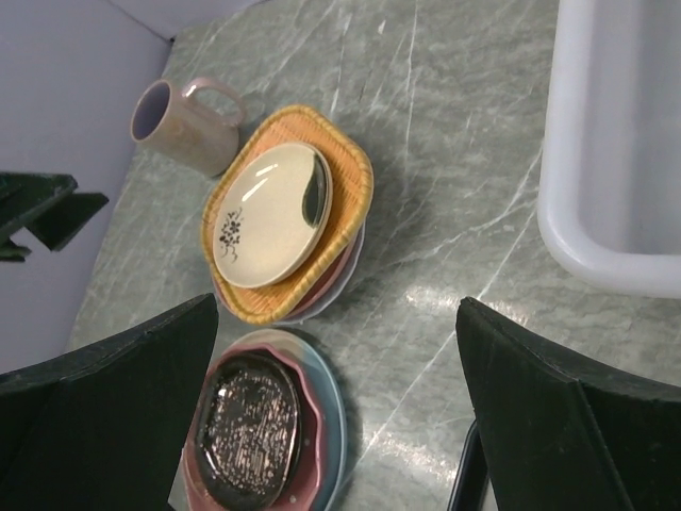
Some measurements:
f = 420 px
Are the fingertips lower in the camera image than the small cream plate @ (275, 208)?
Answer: Yes.
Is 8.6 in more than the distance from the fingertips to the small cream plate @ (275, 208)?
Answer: no
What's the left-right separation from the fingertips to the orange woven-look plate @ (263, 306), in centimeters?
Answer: I'd say 7.6 cm to the left.
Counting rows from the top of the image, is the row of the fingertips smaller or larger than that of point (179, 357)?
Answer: The row number is smaller for the fingertips.
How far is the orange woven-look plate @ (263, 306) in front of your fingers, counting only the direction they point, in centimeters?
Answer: Around 13.3 cm to go.
